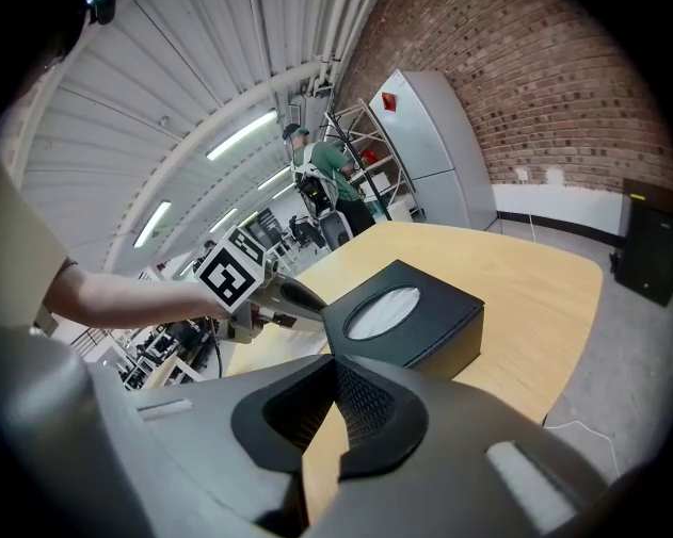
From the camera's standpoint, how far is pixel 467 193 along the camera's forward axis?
105.3 centimetres

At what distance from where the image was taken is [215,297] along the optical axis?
0.162 metres

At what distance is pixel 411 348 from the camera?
9.6cm

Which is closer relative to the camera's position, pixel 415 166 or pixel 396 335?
pixel 396 335

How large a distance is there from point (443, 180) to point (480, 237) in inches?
50.31

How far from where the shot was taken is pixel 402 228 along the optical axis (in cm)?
44.1

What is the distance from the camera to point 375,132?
1.962 m

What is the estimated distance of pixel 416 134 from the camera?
101.1cm

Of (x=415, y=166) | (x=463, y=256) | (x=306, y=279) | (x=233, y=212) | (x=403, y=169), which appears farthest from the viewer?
(x=233, y=212)

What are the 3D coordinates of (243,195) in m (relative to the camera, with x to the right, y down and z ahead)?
(-2.810, -2.260, 4.293)

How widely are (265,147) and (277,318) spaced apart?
4492 mm

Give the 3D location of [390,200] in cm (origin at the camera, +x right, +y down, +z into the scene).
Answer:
(83.9, -105.5, 233.3)

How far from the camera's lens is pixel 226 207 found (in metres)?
4.232

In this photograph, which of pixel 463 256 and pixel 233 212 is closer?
pixel 463 256

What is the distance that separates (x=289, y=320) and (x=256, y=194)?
535.9cm

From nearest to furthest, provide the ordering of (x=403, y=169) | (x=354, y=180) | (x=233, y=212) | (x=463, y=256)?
(x=463, y=256) → (x=403, y=169) → (x=354, y=180) → (x=233, y=212)

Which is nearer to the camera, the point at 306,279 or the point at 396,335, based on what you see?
the point at 396,335

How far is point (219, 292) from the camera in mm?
161

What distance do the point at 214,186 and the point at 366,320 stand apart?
474.5 centimetres

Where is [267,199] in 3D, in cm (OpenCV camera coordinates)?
(-211.4, -213.8, 452.8)

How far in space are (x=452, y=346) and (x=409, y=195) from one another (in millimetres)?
2931

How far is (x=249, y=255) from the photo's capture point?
0.582ft

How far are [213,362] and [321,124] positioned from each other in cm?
543.6
